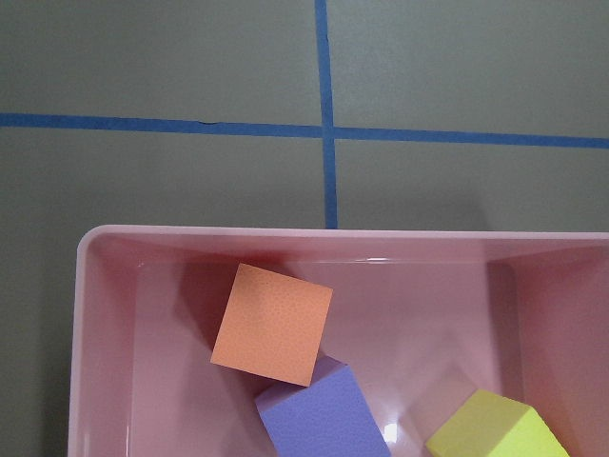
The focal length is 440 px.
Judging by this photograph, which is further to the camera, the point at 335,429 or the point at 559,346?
the point at 559,346

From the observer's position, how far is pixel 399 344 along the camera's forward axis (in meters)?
0.343

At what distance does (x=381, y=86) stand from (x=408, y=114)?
34mm

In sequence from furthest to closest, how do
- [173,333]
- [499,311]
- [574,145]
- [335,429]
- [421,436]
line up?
[574,145] > [499,311] > [421,436] > [173,333] > [335,429]

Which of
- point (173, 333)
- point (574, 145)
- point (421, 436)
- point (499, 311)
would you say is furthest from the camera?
point (574, 145)

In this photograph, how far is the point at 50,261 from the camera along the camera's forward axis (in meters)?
0.309

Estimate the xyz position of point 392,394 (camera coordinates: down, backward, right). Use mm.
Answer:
(125, -336, 67)

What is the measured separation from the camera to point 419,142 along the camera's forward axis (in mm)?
374

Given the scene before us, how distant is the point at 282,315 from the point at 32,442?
19.2 cm

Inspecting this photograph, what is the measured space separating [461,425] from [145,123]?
326 millimetres

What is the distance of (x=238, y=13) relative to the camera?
360mm

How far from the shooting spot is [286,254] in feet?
1.003

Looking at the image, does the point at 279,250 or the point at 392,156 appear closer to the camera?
the point at 279,250

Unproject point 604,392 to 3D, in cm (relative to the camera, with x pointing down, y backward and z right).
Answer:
(10.8, -29.1, 19.9)

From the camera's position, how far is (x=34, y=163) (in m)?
0.316

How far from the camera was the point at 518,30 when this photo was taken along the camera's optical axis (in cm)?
40.8

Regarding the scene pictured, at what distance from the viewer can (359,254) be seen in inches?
12.49

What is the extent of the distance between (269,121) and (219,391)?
0.208 m

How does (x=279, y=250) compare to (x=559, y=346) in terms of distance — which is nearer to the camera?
(x=279, y=250)

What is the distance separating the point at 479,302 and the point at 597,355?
88 mm

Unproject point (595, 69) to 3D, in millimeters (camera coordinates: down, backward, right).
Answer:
(-153, -418, 277)

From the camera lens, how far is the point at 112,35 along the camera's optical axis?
339 millimetres

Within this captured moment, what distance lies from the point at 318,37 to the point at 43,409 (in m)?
0.347
